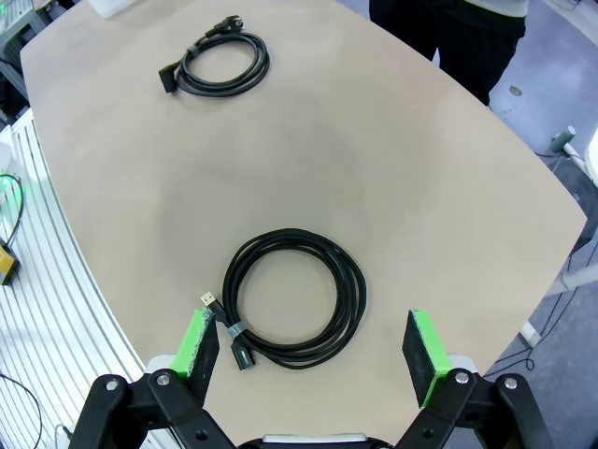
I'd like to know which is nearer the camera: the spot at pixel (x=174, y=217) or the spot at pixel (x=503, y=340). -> The spot at pixel (x=503, y=340).
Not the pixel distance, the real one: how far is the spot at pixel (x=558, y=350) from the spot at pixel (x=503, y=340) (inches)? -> Around 46.9 inches.
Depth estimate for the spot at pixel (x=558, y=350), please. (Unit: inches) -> Around 42.9 inches.
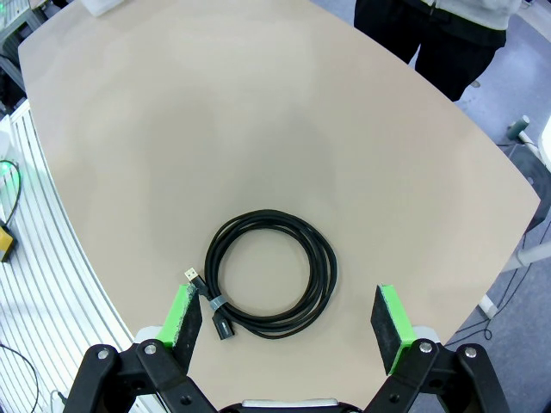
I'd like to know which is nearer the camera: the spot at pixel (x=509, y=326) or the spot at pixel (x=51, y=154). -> The spot at pixel (x=51, y=154).
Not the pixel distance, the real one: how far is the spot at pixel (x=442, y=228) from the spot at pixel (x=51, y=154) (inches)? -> Around 25.5 inches.
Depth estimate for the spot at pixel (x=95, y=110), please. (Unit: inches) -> Around 18.7 inches.
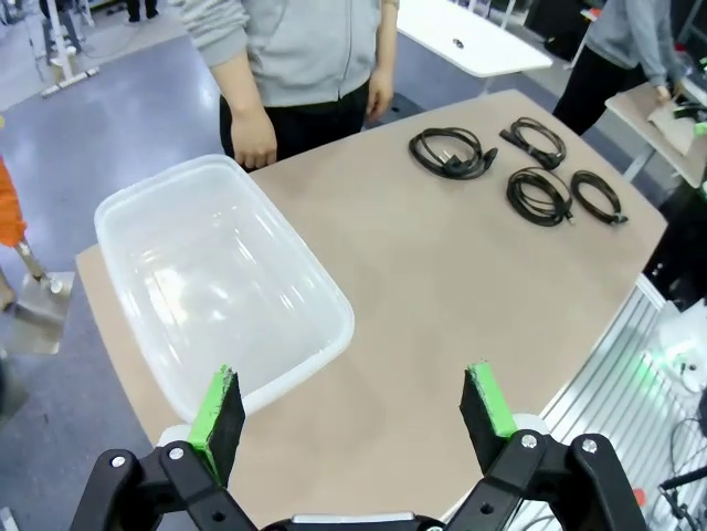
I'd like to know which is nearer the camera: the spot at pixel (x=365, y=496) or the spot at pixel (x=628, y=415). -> The spot at pixel (x=365, y=496).
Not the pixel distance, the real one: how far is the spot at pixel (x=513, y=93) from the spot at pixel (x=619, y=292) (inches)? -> Around 26.4 inches.
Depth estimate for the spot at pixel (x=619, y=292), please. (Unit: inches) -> Around 25.9 inches.
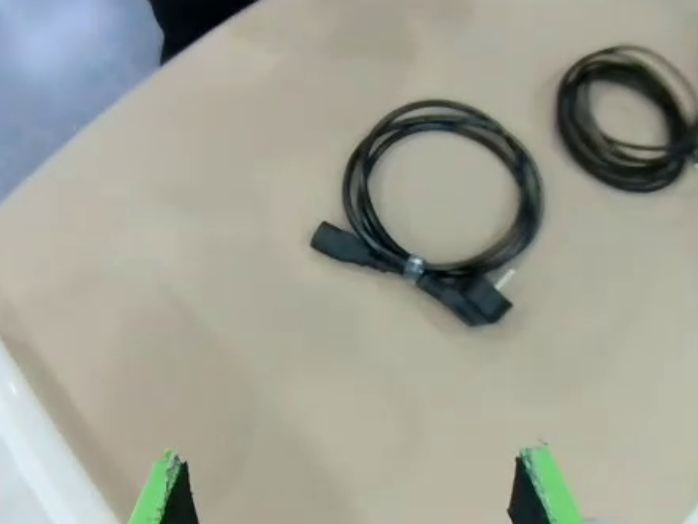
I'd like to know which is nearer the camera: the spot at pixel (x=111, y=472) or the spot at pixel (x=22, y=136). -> The spot at pixel (x=111, y=472).
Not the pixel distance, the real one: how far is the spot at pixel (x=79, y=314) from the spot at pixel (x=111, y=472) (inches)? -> Around 5.1 inches.
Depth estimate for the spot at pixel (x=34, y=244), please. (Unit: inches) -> Around 17.8 inches.
